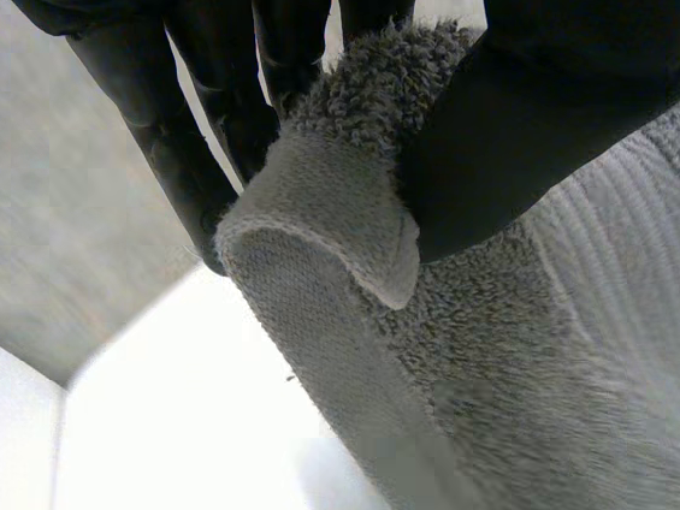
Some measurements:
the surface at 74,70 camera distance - 53 cm
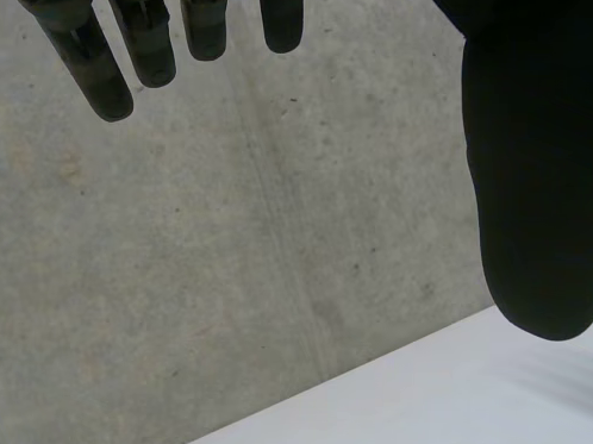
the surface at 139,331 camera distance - 64 cm
